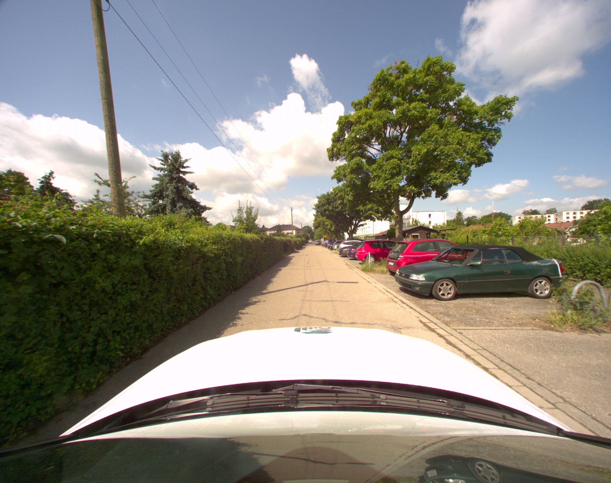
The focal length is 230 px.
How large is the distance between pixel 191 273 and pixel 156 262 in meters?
1.00

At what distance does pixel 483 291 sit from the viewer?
5874 mm

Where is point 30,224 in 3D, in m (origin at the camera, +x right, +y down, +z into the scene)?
(-2.45, -0.14, 2.00)

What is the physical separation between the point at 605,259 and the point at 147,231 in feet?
39.1

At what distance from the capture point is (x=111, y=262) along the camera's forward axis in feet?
9.45

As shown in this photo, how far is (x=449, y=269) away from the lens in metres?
5.77

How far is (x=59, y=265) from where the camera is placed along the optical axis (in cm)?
227

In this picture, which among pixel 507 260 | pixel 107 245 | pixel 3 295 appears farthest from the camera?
pixel 507 260

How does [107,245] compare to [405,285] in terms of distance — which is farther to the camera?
[405,285]

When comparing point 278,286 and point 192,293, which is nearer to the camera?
point 192,293

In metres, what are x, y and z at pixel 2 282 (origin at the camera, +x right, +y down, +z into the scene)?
(-2.44, 0.33, 1.82)

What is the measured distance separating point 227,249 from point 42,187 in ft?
103

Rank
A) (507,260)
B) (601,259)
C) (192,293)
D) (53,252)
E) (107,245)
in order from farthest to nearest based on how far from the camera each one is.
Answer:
(601,259)
(507,260)
(192,293)
(107,245)
(53,252)

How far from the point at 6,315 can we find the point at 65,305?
1.47ft

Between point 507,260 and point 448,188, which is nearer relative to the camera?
point 507,260

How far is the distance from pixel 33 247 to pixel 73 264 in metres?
0.36

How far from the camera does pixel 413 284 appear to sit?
19.4 ft

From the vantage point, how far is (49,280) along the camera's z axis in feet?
7.22

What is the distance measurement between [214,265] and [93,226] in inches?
119

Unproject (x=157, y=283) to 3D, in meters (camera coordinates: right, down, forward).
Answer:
(-2.50, 0.70, 3.75)

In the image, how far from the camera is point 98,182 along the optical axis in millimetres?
13604

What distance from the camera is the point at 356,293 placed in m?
6.63

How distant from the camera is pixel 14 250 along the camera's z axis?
77.4 inches
